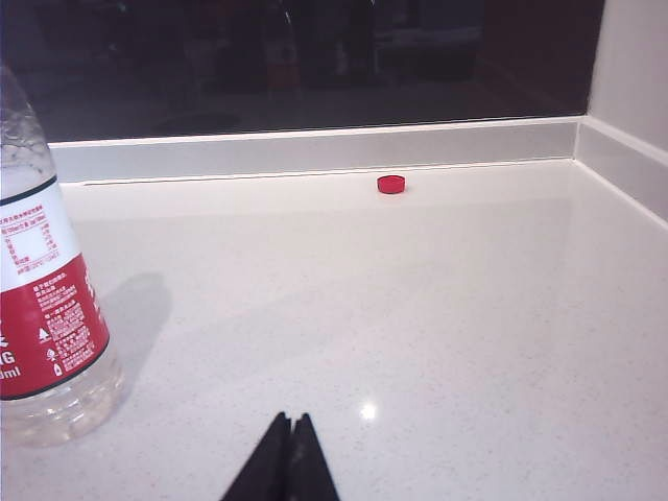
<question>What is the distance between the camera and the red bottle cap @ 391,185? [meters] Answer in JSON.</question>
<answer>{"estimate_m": 0.560}</answer>
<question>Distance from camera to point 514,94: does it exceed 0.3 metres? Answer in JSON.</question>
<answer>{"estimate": true}</answer>
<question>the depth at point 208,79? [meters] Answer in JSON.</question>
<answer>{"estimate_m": 0.613}</answer>
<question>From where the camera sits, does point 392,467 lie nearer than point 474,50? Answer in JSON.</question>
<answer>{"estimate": true}</answer>
